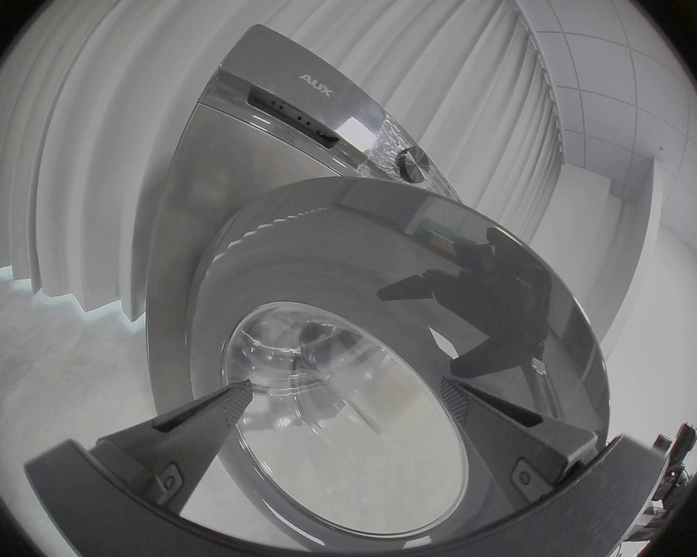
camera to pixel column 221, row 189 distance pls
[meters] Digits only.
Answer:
0.198
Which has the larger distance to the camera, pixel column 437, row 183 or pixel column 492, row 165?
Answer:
pixel column 492, row 165
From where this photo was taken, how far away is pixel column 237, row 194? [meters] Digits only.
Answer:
0.210
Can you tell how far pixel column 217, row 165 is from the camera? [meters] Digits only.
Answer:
0.183
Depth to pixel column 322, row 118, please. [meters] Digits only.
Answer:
0.199
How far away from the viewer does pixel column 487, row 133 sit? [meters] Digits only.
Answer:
0.807
